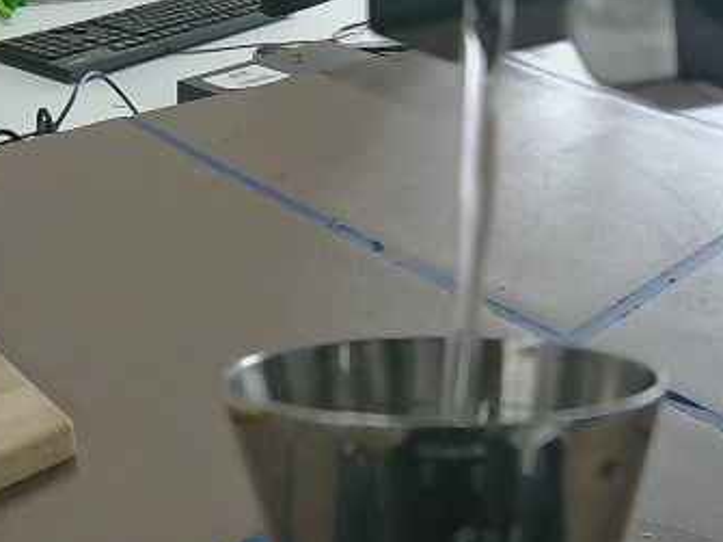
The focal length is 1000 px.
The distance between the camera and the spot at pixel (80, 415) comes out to 44 cm.
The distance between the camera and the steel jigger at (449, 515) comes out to 9 cm.
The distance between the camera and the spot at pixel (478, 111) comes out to 20 cm.
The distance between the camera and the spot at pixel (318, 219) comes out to 63 cm.
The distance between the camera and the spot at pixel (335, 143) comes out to 75 cm.
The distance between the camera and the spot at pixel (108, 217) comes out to 61 cm.
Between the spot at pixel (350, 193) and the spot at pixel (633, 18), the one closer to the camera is the spot at pixel (633, 18).
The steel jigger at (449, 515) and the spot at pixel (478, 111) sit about 12 cm from each other.
